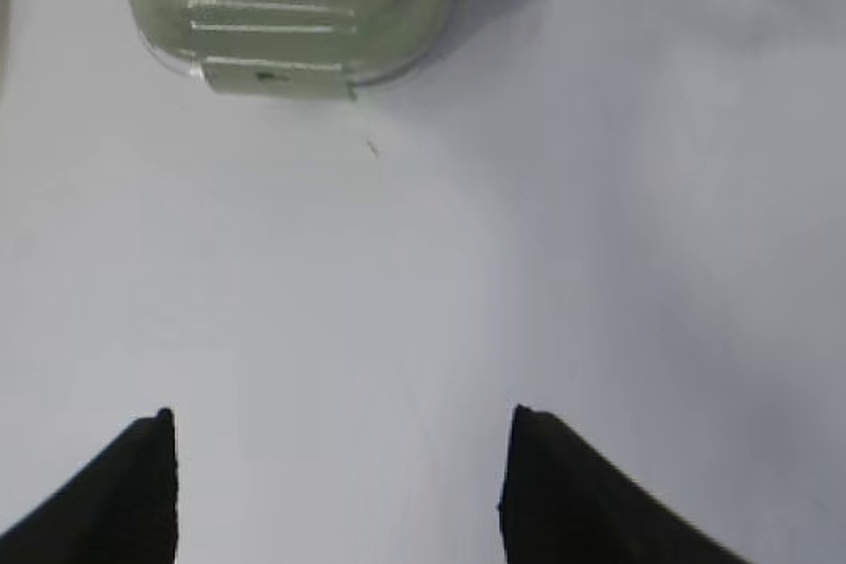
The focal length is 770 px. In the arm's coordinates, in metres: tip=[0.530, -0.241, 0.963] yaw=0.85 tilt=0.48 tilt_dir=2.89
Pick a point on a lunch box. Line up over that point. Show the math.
Lunch box: pixel (287, 13)
Going straight down, the gripper lands at: (429, 377)
Gap right in the picture ≈ -0.035 m
Gap up in the picture ≈ 0.110 m
Picture right, in the arm's axes = (cos(yaw), sin(yaw)) = (cos(0.85), sin(0.85)) = (0.660, 0.751)
Picture up, in the arm's axes = (-sin(yaw), cos(yaw)) = (-0.751, 0.660)
Move = gap right · picture right + gap up · picture up = -0.035 · (0.660, 0.751) + 0.110 · (-0.751, 0.660) = (-0.106, 0.046) m
New position = tip + move = (0.530, -0.241) + (-0.106, 0.046) = (0.424, -0.195) m
Distance to move = √((-0.106)² + 0.046²) = 0.116 m
Lined up to begin with (within 0.02 m)? 0.116 ≥ 0.02, so no
